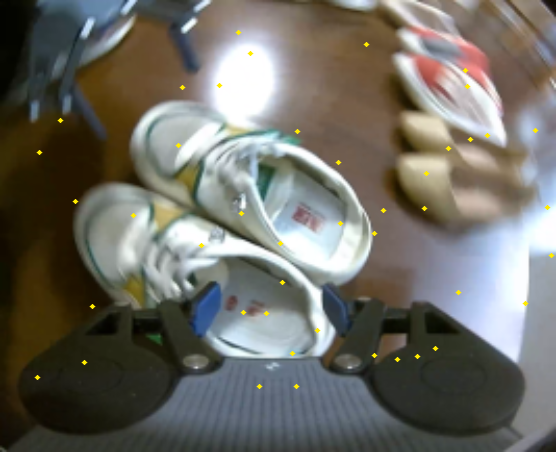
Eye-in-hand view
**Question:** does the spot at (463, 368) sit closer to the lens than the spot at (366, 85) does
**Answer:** Yes.

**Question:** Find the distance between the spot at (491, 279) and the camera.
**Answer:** 0.321 metres.

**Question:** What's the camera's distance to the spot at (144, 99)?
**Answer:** 0.253 metres.

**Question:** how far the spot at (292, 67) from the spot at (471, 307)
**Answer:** 0.447 metres.

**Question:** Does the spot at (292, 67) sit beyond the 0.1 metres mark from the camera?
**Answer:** Yes.

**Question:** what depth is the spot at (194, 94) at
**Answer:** 0.263 metres.

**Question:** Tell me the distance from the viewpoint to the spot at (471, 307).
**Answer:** 0.305 metres.

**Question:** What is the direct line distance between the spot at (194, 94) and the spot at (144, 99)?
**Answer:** 0.063 metres.

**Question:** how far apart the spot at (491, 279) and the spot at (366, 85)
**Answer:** 0.384 metres.

